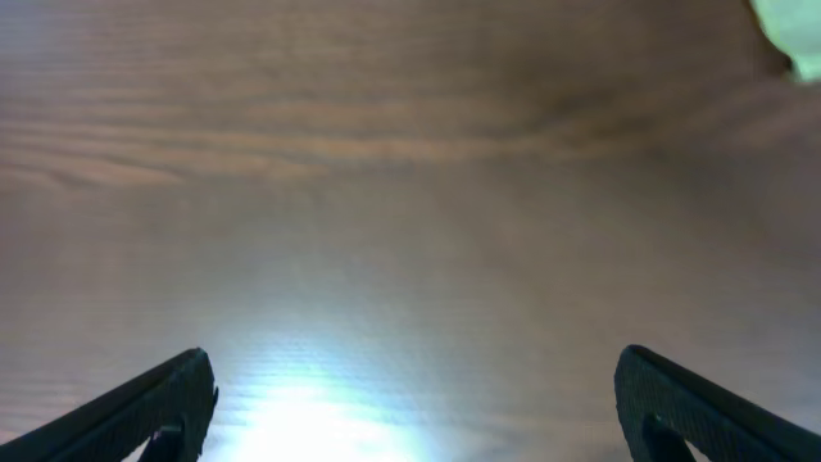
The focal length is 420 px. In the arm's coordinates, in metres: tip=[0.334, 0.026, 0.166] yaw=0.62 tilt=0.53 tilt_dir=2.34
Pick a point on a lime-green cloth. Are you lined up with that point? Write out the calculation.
Lime-green cloth: pixel (790, 40)
Going straight down, the gripper lands at: (431, 309)
Offset right in the image ≈ 0.218 m
Offset up in the image ≈ 0.166 m
Image right, in the arm's axes = (cos(yaw), sin(yaw)) = (cos(0.62), sin(0.62)) = (0.814, 0.581)
Image up, in the arm's axes = (-sin(yaw), cos(yaw)) = (-0.581, 0.814)
Move = offset right · image right + offset up · image up = 0.218 · (0.814, 0.581) + 0.166 · (-0.581, 0.814) = (0.081, 0.262) m
New position = tip + move = (0.334, 0.026) + (0.081, 0.262) = (0.415, 0.288) m
Length of the move = √(0.081² + 0.262²) = 0.274 m
Lined up (within 0.02 m)? 0.274 ≥ 0.02, so no
